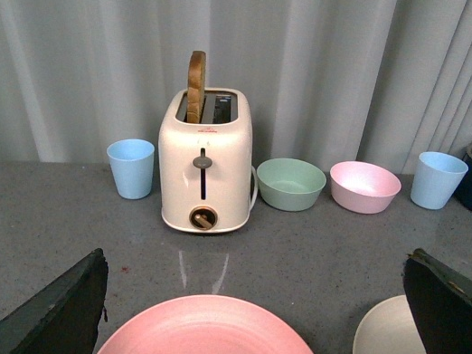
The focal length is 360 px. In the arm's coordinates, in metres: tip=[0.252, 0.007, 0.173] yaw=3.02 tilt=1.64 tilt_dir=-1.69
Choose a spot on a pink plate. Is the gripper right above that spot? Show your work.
Pink plate: at (205, 349)
Where the gripper would land: below the image
Error right in the image ≈ -0.019 m
Error up in the image ≈ 0.190 m
Image right, in the arm's axes = (cos(yaw), sin(yaw)) = (cos(3.02), sin(3.02)) = (-0.993, 0.121)
Image up, in the arm's axes = (-sin(yaw), cos(yaw)) = (-0.121, -0.993)
Move = error right × image right + error up × image up = -0.019 × (-0.993, 0.121) + 0.190 × (-0.121, -0.993) = (-0.004, -0.191) m
Target = tip + move = (0.252, 0.007) + (-0.004, -0.191) = (0.248, -0.184) m
Distance to move = √((-0.004)² + (-0.191)²) = 0.191 m
Lined up (within 0.02 m)? 0.191 ≥ 0.02, so no
